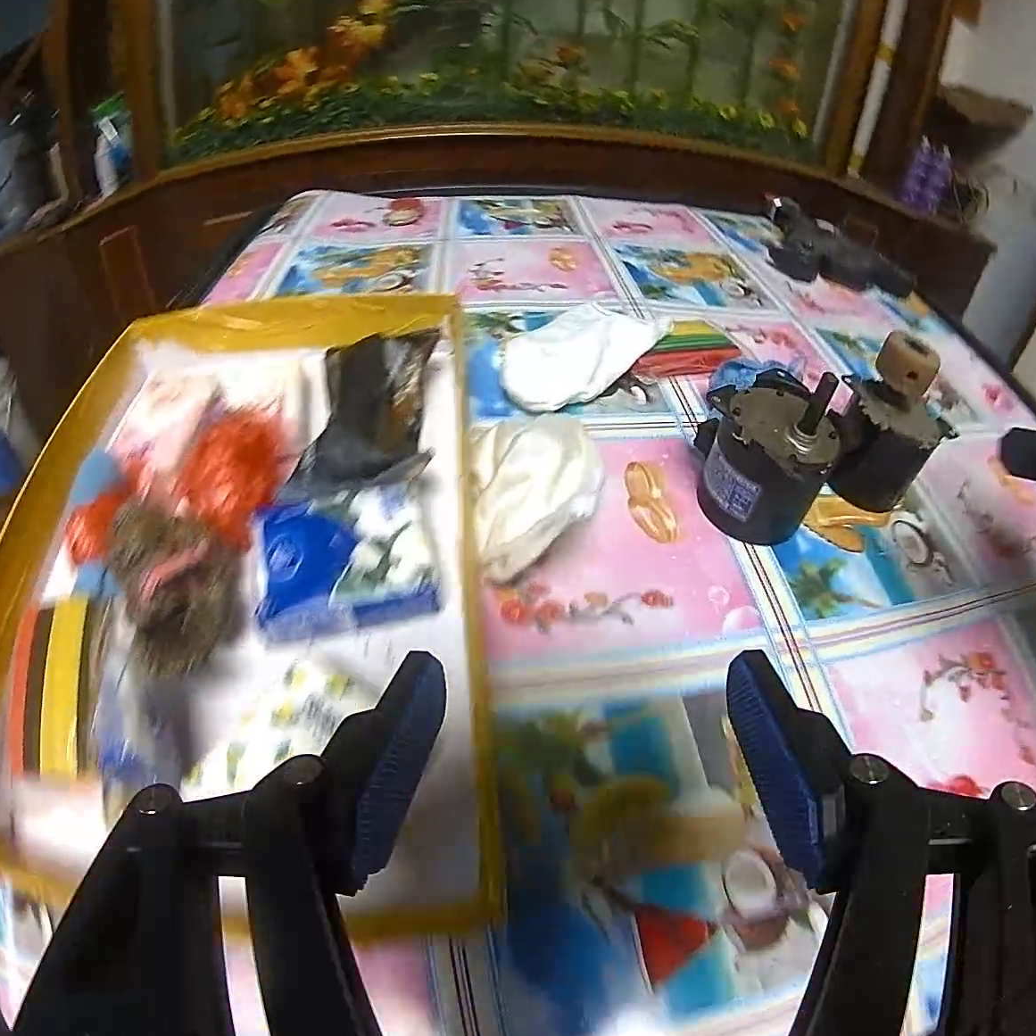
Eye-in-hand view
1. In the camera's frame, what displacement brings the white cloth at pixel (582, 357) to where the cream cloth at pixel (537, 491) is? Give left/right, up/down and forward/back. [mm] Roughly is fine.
left by 17 mm, down by 82 mm, back by 92 mm
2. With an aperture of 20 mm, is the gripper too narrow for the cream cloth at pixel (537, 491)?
yes
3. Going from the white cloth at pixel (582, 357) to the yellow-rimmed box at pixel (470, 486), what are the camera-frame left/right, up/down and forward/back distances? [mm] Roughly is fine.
left by 43 mm, down by 80 mm, back by 95 mm
